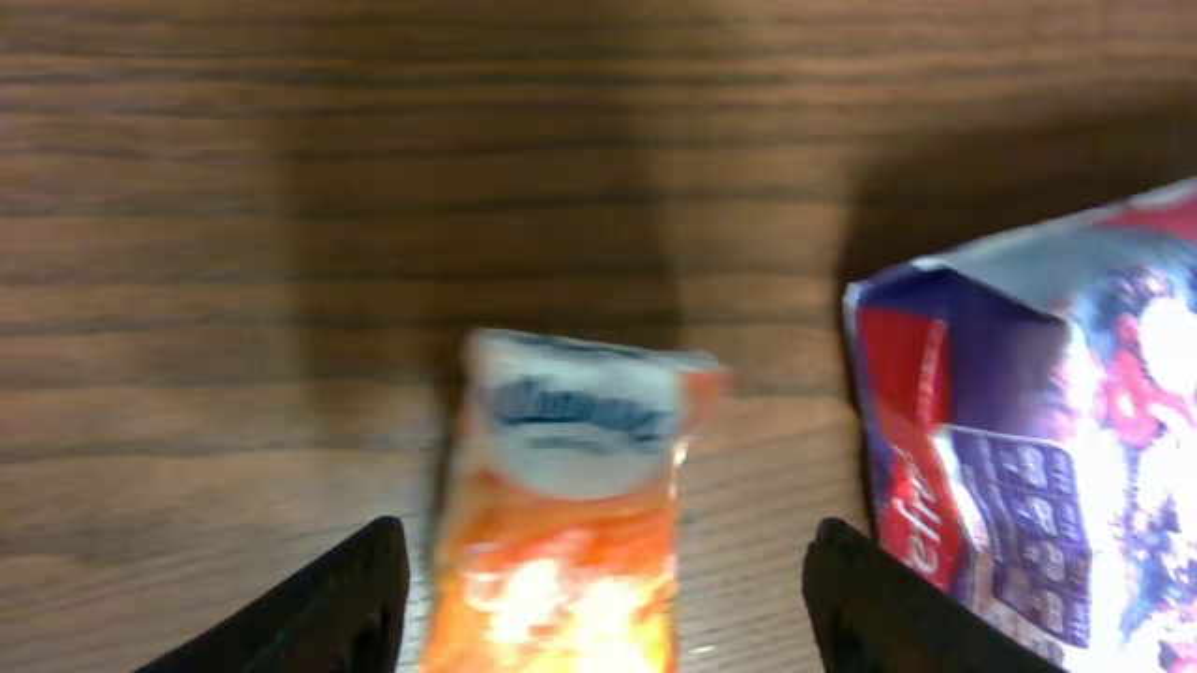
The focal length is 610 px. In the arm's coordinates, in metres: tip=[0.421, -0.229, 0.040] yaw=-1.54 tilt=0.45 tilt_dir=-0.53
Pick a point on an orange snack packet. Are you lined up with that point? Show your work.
Orange snack packet: at (584, 414)
Spot straight below the gripper: (580, 522)
Error right in the picture ≈ 0.002 m
Error up in the picture ≈ 0.019 m
Picture right, in the arm's axes = (cos(yaw), sin(yaw)) = (cos(-1.54), sin(-1.54)) = (0.031, -1.000)
Picture up, in the arm's axes = (-sin(yaw), cos(yaw)) = (1.000, 0.031)
Move = error right · picture right + error up · picture up = 0.002 · (0.031, -1.000) + 0.019 · (1.000, 0.031) = (0.019, -0.001) m
New position = tip + move = (0.421, -0.229) + (0.019, -0.001) = (0.440, -0.230) m
Length of the move = √(0.019² + (-0.001)²) = 0.019 m
Lined up (within 0.02 m)? 0.019 < 0.02, so yes
